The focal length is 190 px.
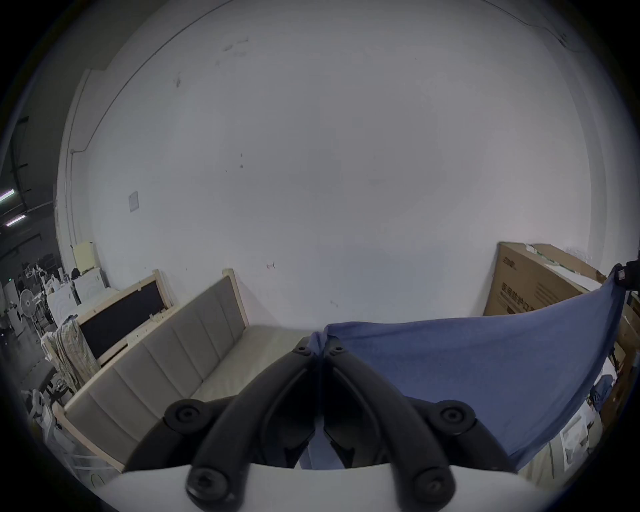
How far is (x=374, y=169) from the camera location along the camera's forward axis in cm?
75.9

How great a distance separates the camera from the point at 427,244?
0.805 meters

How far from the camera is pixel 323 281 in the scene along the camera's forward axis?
96.5 cm

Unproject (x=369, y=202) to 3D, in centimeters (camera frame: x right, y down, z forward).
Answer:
(21.7, -24.2, 80.7)

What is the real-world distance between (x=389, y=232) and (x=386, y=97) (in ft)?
2.118

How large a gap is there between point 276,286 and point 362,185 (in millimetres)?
692

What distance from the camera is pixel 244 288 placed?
1.090 meters

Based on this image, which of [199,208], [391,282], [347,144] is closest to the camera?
[347,144]

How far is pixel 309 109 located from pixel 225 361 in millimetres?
1339

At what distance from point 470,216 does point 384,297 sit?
60.0 centimetres

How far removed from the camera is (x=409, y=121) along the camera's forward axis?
64.9 centimetres

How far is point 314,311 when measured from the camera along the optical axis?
103.1 cm

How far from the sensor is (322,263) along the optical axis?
938 millimetres

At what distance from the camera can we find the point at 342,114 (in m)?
0.701

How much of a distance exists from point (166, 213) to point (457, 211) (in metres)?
1.812

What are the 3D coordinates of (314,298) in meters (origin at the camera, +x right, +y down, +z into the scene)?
(-0.031, 0.225, 1.006)

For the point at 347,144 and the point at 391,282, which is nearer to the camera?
the point at 347,144

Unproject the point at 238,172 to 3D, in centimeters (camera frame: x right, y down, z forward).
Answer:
(-43.2, -44.6, 88.1)

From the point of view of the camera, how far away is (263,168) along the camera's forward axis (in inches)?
33.54

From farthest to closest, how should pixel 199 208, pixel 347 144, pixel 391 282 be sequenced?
pixel 199 208
pixel 391 282
pixel 347 144

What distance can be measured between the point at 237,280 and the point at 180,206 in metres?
0.657

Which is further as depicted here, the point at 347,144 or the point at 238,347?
the point at 238,347

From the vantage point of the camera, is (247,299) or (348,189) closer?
(348,189)
